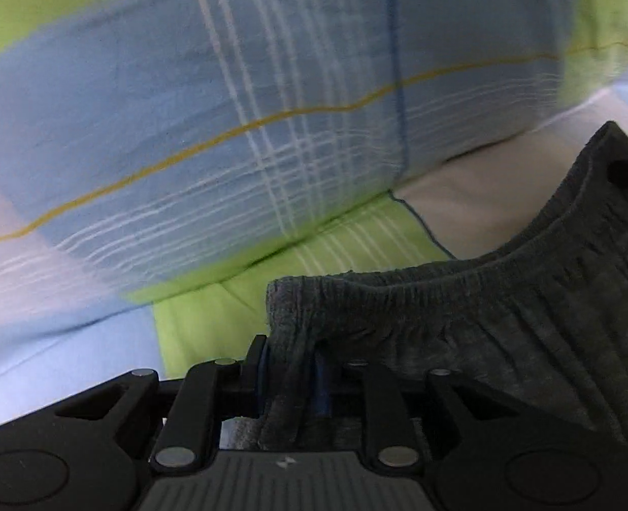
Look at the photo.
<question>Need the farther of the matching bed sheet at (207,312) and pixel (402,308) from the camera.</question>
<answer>The matching bed sheet at (207,312) is deeper.</answer>
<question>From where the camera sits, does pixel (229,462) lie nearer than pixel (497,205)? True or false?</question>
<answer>True.</answer>
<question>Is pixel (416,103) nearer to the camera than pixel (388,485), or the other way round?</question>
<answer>Pixel (388,485) is closest.</answer>
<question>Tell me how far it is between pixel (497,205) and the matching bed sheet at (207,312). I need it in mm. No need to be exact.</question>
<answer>Around 213mm.</answer>
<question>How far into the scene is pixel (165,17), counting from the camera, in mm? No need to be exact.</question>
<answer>I'd estimate 115mm.</answer>
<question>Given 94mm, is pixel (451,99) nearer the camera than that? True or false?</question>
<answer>False.</answer>
